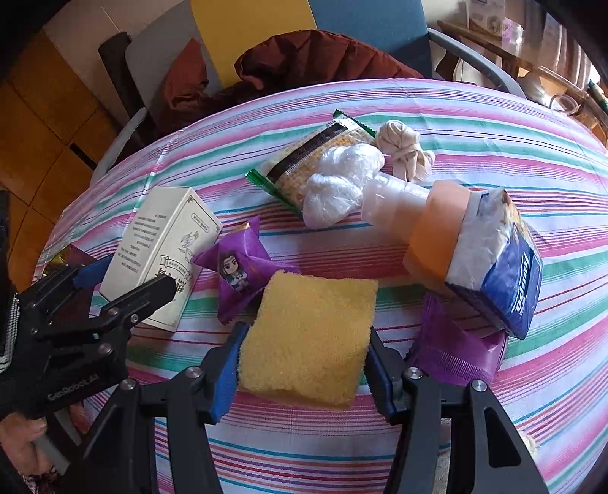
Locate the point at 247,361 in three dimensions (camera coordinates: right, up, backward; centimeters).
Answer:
(-2.4, -4.2, -9.6)

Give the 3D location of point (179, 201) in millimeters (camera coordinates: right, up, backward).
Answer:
(-83, 44, -139)

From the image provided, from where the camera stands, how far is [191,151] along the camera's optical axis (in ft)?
0.859

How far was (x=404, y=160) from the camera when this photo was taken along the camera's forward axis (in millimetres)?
149

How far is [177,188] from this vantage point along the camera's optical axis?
0.146m

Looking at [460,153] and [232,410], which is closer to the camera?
[232,410]

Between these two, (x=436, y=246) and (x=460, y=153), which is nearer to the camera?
(x=436, y=246)

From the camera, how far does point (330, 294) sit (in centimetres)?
11.4

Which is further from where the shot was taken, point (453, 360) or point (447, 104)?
point (447, 104)

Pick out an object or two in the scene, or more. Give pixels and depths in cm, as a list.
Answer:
- purple packet [239,270]: 12.9 cm
- yellow sponge [310,338]: 10.1 cm

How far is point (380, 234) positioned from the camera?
0.153 meters

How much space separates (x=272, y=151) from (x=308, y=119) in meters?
0.062

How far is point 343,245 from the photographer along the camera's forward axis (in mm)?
156

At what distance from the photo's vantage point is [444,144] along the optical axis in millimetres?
171

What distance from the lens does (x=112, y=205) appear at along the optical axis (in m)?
0.286

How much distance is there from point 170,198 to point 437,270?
0.574 feet

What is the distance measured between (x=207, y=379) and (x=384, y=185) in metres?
0.132

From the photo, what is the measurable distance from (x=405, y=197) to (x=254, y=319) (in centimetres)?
11.9
